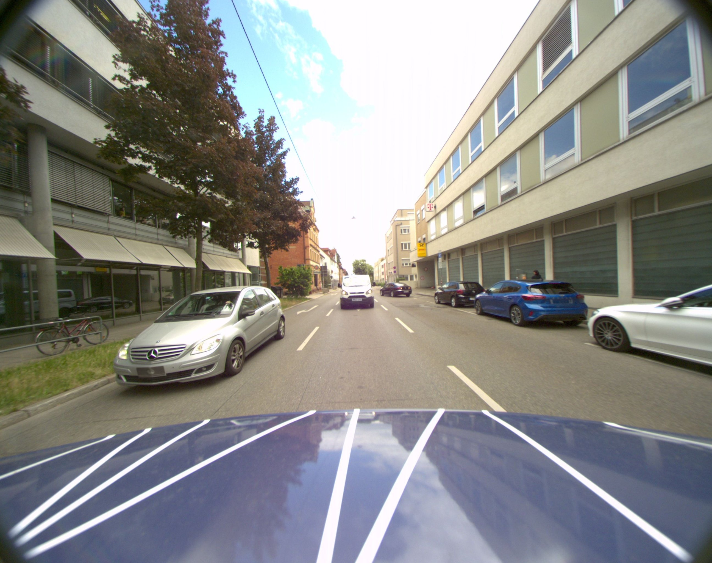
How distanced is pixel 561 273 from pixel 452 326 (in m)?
7.01

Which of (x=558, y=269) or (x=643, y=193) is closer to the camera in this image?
(x=643, y=193)

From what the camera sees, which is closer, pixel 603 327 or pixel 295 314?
pixel 603 327

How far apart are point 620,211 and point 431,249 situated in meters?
19.2

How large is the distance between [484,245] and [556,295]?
1246 centimetres

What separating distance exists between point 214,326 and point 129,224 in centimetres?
1180

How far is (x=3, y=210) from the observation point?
7680 millimetres

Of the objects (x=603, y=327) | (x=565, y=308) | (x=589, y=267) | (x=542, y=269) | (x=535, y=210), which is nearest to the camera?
(x=603, y=327)

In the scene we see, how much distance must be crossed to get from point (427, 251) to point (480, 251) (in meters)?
10.4

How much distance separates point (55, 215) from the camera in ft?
29.7

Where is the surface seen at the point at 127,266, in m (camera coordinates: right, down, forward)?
(-10.82, -0.85, 11.77)

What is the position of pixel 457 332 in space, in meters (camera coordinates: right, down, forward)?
(3.09, 1.48, 7.73)

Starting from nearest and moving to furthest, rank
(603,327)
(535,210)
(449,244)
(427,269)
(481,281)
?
(603,327)
(535,210)
(481,281)
(449,244)
(427,269)

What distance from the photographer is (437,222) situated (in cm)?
2590

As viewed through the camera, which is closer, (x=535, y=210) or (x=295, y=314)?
(x=535, y=210)

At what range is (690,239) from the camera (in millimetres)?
7042

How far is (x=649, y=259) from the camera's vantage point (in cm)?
810

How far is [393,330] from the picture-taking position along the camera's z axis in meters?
8.44

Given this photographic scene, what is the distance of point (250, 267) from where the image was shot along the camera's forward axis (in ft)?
90.3

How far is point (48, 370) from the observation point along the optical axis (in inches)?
201

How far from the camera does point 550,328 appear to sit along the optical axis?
7.93 metres

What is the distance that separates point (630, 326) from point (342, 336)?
6.34m

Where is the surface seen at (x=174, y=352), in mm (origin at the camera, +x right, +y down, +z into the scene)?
(-2798, 1040, 3813)
